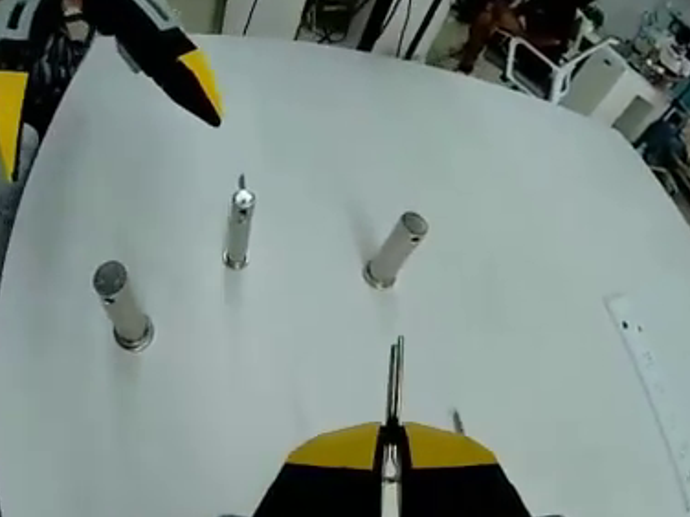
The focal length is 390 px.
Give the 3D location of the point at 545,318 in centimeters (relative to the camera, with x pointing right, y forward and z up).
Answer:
(19.0, 33.3, -5.8)

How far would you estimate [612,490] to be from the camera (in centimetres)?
24.0

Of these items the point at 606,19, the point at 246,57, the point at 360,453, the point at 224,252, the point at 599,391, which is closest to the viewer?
the point at 360,453

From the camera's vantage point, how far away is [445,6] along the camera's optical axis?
1803 millimetres

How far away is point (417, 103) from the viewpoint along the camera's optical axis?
48.4cm

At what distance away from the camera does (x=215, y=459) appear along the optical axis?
191mm

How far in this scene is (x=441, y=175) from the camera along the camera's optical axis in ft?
1.327

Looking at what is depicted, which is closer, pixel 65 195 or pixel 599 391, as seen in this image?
pixel 65 195

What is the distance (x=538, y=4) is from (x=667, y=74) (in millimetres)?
2840

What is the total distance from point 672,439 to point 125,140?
65.4cm

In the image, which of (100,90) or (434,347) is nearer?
(434,347)

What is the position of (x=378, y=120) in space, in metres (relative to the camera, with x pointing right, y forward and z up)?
(0.038, 0.429, 0.160)

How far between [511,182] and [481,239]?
0.435 feet

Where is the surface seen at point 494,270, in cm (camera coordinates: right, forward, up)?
(14.0, 34.7, -1.1)

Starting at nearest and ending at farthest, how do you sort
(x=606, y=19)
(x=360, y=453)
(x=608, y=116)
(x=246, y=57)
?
(x=360, y=453) → (x=246, y=57) → (x=608, y=116) → (x=606, y=19)

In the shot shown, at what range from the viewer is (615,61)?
241.2 cm

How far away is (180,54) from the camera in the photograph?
193 mm

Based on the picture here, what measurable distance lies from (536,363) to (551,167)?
1.140 feet

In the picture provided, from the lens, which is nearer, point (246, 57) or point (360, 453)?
point (360, 453)

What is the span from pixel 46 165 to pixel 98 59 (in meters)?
0.190

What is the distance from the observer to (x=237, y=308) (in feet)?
0.819

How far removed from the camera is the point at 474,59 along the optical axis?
200.5 cm

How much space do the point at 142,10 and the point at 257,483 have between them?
11.19 inches
